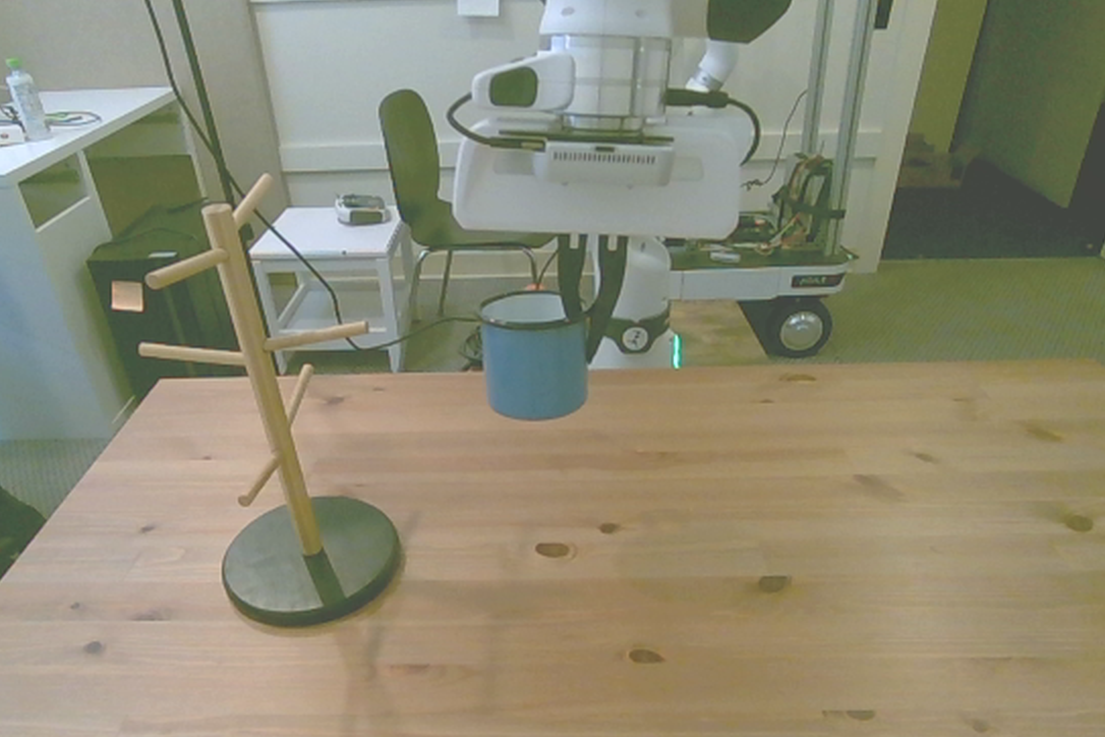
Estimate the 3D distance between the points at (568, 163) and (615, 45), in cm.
8.3
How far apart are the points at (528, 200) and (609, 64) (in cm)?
10.4
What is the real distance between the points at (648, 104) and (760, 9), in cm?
11.9
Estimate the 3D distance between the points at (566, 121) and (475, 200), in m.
0.08
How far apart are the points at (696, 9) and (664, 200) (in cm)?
13.5
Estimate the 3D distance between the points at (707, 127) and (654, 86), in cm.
4.8
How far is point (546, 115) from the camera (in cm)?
51.2
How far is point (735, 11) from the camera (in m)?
0.54
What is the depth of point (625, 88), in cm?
49.5
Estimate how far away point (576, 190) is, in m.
0.55
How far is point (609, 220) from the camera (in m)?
0.56
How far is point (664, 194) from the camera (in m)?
0.55
